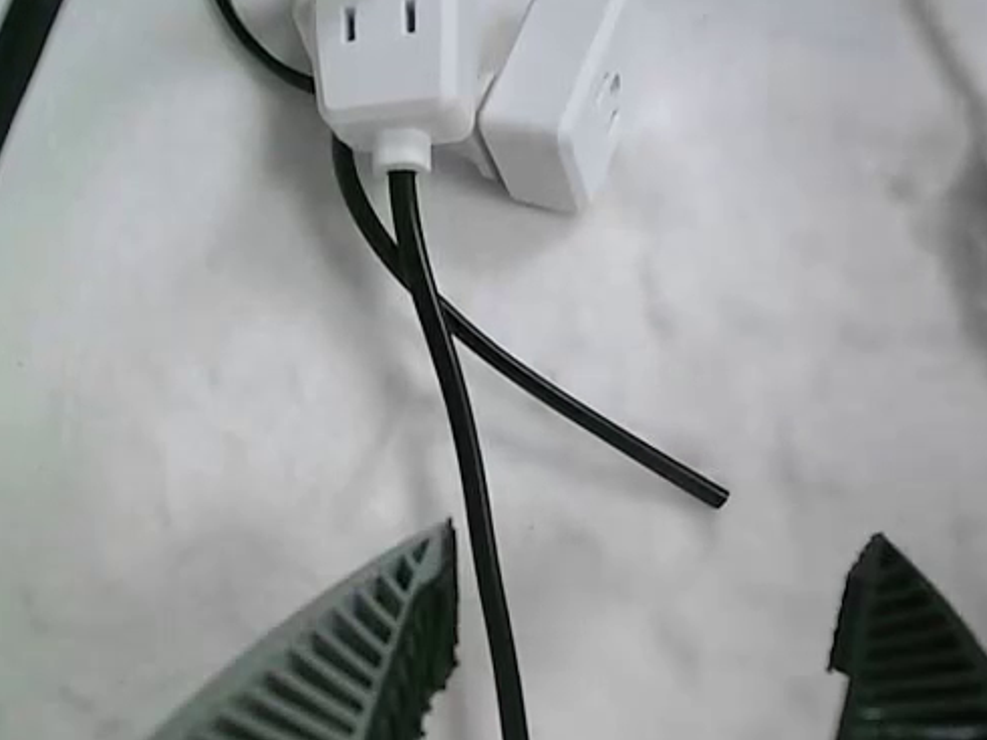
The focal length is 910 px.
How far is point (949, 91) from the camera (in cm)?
18.6
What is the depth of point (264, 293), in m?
0.188
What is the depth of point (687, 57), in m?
0.198
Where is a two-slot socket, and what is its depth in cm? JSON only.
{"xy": [393, 23], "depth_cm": 16.5}
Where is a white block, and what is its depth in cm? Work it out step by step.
Pixel: (560, 71)
Opposite edges: (505, 64), (621, 88)
Apparent span = √((621 - 505)² + (88 - 64)²) = 118 px
True span ≈ 2.4 cm
Distance from the camera = focal length × true span / apparent span = 910 × 2.4 / 118 = 18.5 cm
